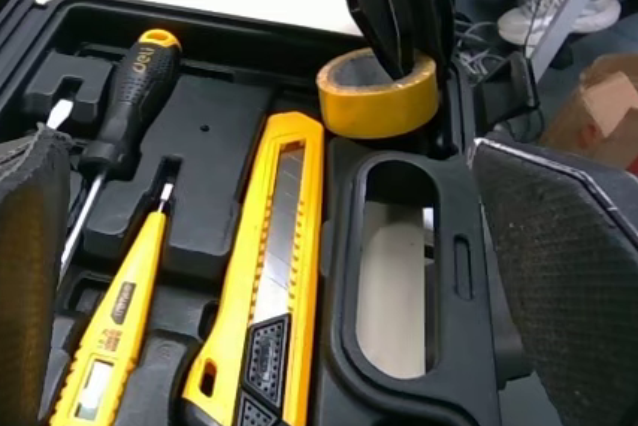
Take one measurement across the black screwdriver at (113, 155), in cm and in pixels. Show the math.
Physical span ≈ 1.8 cm
Opposite edges: (90, 144), (133, 165)
Apparent span = √((133 - 90)² + (165 - 144)²) = 48 px
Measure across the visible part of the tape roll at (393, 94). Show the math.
Physical span ≈ 4.5 cm
Opposite edges: (319, 94), (437, 94)
Apparent span = 437 - 319 = 118 px
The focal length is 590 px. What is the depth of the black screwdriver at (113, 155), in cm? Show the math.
Distance = focal length · physical span / apparent span = 590 · 1.8 / 48 = 22.1 cm
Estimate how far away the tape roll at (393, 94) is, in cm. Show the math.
Distance = focal length · physical span / apparent span = 590 · 4.5 / 118 = 22.5 cm
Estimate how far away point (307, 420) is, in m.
0.17
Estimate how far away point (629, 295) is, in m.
0.06
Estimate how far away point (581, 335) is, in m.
0.07
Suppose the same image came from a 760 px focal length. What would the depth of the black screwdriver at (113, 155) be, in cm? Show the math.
Distance = focal length · physical span / apparent span = 760 · 1.8 / 48 = 28.5 cm
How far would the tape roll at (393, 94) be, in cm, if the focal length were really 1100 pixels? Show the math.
Distance = focal length · physical span / apparent span = 1100 · 4.5 / 118 = 41.9 cm
